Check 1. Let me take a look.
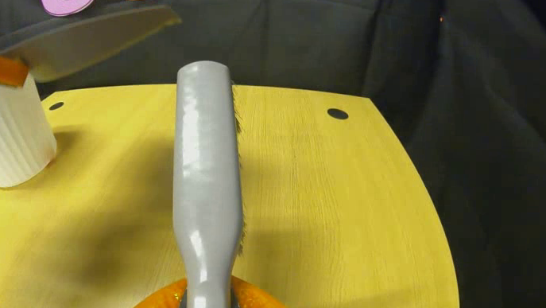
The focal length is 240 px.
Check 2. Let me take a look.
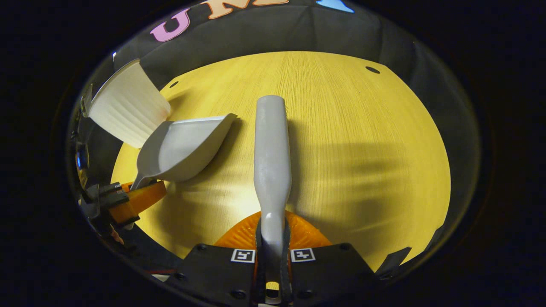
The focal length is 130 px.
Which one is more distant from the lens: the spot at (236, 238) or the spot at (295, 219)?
spot at (295, 219)

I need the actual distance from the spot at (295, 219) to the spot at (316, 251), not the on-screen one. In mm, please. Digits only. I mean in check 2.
55

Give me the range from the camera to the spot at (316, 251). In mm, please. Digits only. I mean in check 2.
61

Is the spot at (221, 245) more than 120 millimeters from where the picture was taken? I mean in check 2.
nope

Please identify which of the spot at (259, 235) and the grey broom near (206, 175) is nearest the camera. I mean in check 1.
grey broom near (206, 175)

